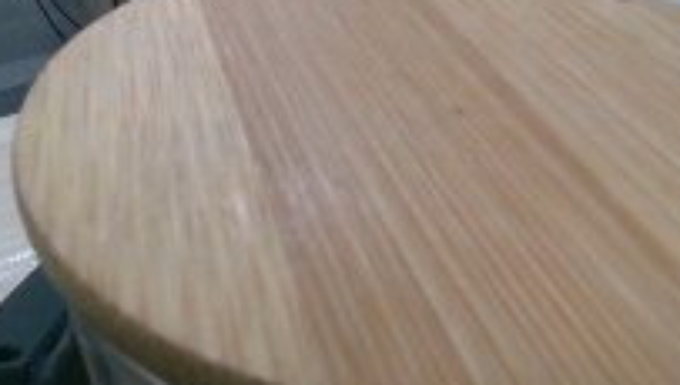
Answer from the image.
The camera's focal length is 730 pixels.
[request] Estimate the camera's range to the spot at (497, 108). In centimetres, please. Digits only.
[reply] 7.0
[request] Please give distance of the spot at (360, 165) from the spot at (370, 145). In centimetres, please. Digits only.
[reply] 0.3
[request] What's the as-the-crow-flies distance from the spot at (497, 108) to the spot at (289, 212)? In centimetres, please. Digits only.
[reply] 2.5
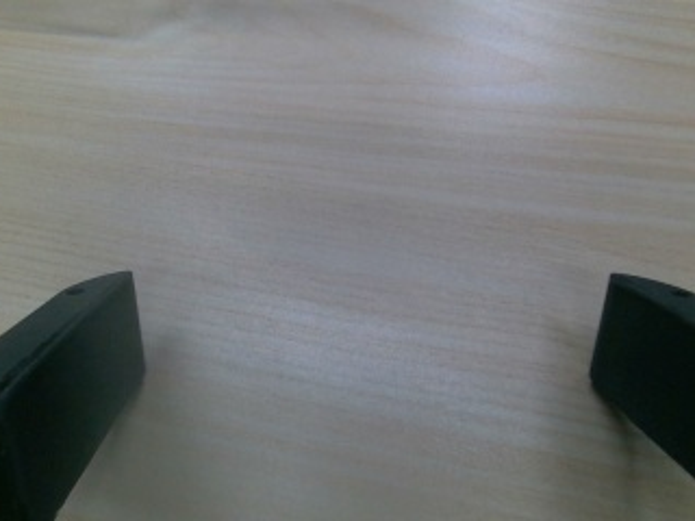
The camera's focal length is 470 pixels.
[request] Estimate the camera's range to the spot at (665, 170). In centimetres, please. Digits only.
[reply] 12.7
[request] Please give distance of the spot at (413, 109) from the spot at (663, 83). In centimetres, please. Digits only.
[reply] 7.3
[request] What's the as-the-crow-flies distance from the spot at (229, 83) to the spot at (276, 44)? In centimetres, please. Digits only.
[reply] 2.0
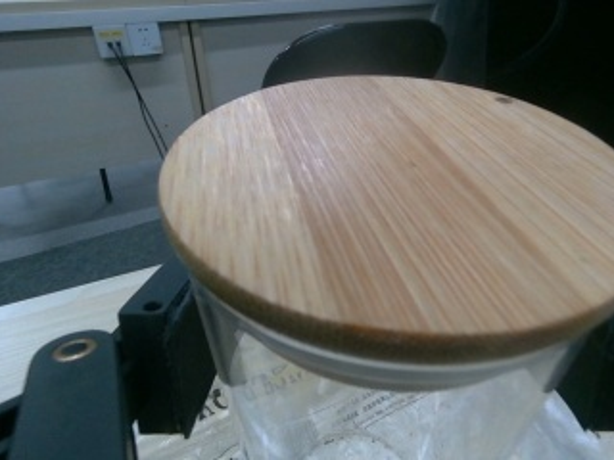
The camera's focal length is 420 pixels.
[request] Estimate the camera's range to the spot at (62, 330). In centimetres, please. Digits only.
[reply] 37.1
[request] Please give distance of the spot at (29, 119) from the spot at (248, 46). In centimetres, please. Digits only.
[reply] 69.2
[request] What's the as-the-crow-flies distance from the spot at (62, 330) to the spot at (386, 253)? In centimetres, please. Digits only.
[reply] 39.7
